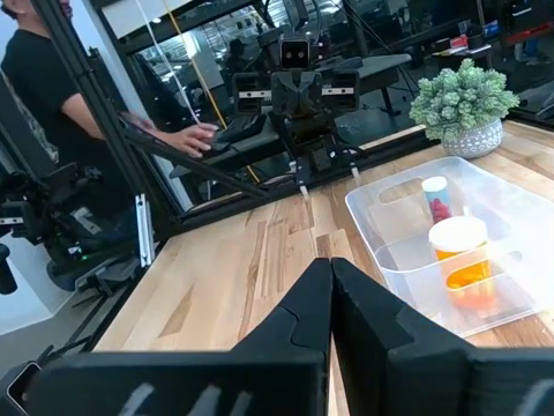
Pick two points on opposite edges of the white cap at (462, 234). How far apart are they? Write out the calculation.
True size ≈ 4.5 cm
Edge pixels: (428, 234), (486, 234)
Apparent size = 486 - 428 = 58 px
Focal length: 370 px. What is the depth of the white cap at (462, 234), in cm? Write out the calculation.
Distance = focal length · true size / apparent size = 370 · 4.5 / 58 = 28.7 cm
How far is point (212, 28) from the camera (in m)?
3.503
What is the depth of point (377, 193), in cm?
44.0
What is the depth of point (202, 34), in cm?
351.1
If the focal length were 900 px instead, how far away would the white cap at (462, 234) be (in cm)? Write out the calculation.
Distance = focal length · true size / apparent size = 900 · 4.5 / 58 = 69.8 cm
